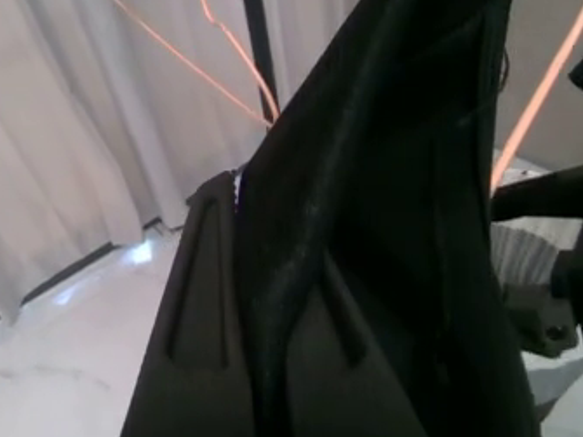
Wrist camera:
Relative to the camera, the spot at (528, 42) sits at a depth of 1.55 m.
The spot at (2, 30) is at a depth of 1.15 m.
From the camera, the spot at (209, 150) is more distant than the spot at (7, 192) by 0.32 m.
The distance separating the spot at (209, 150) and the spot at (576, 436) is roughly 1.12 m.
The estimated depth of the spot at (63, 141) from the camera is 1.40 m.
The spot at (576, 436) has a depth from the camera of 1.17 m.
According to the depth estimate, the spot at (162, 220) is 1.65 m from the camera.
